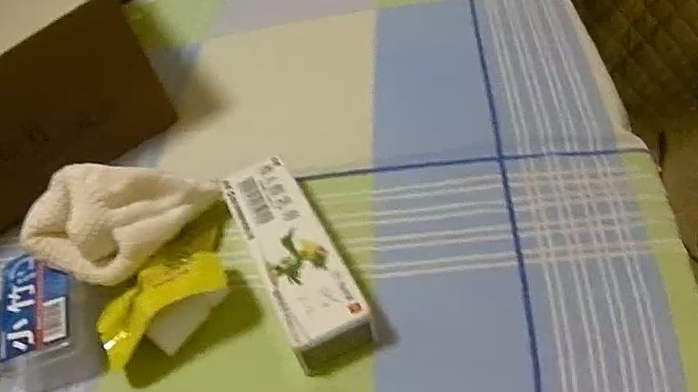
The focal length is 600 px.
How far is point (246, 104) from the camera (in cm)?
41.0
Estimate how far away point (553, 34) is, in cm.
36.5
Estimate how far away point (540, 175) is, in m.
0.308
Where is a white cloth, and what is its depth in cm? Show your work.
Position in the image: (99, 220)
Edges: (104, 285), (131, 168)
Apparent size = √((131 - 104)² + (285 - 168)²) = 120 px
Real size ≈ 6.5 cm
Distance = focal length · real size / apparent size = 600 · 6.5 / 120 = 32.5 cm
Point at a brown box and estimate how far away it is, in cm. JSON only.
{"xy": [27, 75], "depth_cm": 34.1}
